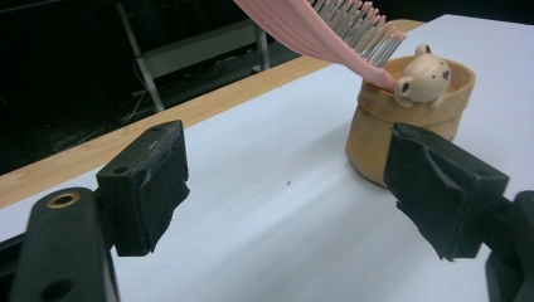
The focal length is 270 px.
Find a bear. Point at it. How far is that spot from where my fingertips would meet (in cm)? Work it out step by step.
Where the fingertips would meet: pixel (279, 139), depth: about 10.8 cm
Bear: pixel (421, 84), depth: about 15.4 cm
Forward = object depth - fingertip depth = 15.4 - 10.8 = 4.6 cm
Right of the fingertips: about 8.3 cm
Down from the fingertips: about -3.3 cm
Straight-line distance = sqrt(forward^2 + right^2 + down^2) = sqrt(4.6^2 + 8.3^2 + (-3.3)^2) = 10.0 cm
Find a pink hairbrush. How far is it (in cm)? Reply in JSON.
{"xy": [336, 30], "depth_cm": 12.9}
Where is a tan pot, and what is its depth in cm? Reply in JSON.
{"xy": [379, 110], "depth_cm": 18.4}
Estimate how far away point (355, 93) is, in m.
0.338
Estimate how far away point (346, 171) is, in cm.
23.6
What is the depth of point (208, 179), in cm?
24.9
